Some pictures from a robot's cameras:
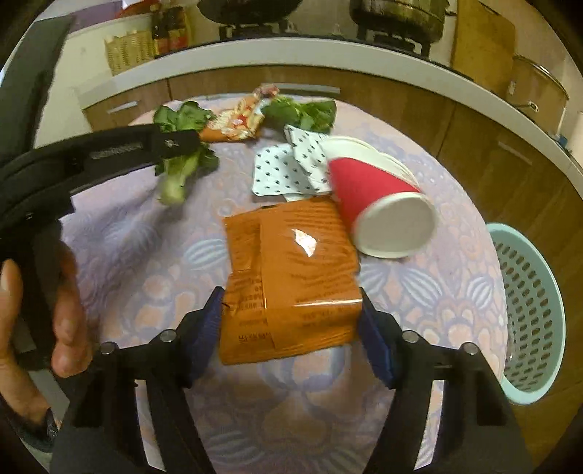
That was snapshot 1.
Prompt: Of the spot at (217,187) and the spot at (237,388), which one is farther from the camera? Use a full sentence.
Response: Of the spot at (237,388) and the spot at (217,187), the one farther from the camera is the spot at (217,187).

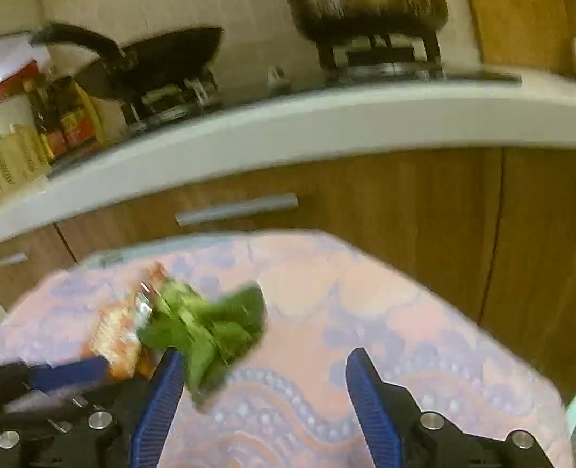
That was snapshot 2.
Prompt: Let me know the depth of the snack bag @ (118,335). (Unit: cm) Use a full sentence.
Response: The distance from the camera to the snack bag @ (118,335) is 22.0 cm.

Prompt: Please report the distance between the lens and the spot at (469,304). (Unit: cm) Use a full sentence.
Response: The spot at (469,304) lies at roughly 39.7 cm from the camera.

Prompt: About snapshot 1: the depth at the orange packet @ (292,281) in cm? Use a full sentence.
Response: From the lens, the orange packet @ (292,281) is about 10.4 cm away.

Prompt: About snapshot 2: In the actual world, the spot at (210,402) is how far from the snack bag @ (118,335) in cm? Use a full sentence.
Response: Measured point to point, the spot at (210,402) and the snack bag @ (118,335) are 10.2 cm apart.

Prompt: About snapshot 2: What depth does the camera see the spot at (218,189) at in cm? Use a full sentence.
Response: The spot at (218,189) is at a depth of 35.6 cm.

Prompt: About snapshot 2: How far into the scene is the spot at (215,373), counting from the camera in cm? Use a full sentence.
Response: From the lens, the spot at (215,373) is about 17.1 cm away.

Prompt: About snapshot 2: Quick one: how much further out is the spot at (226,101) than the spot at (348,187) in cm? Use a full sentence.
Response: Taking the spot at (348,187) as the reference, the spot at (226,101) is farther away by 9.3 cm.

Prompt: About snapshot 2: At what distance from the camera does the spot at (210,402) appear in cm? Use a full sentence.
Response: The distance between the lens and the spot at (210,402) is 16.9 cm.

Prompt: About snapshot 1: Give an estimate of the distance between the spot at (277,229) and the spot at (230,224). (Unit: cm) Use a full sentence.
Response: The distance separating the spot at (277,229) and the spot at (230,224) is roughly 3.7 cm.

